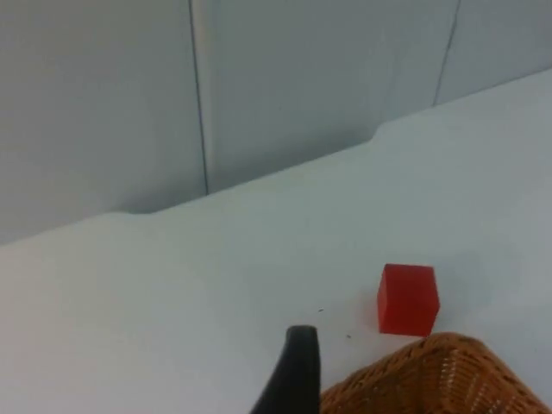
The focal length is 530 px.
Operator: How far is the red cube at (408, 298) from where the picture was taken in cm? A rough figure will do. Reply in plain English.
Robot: Roughly 50 centimeters from the viewpoint.
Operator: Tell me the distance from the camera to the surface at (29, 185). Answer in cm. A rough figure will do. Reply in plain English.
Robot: About 58 centimeters from the camera.
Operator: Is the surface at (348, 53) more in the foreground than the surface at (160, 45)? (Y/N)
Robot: N
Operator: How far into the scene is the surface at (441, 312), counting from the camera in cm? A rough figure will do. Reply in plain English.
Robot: The surface at (441, 312) sits about 55 centimeters away.
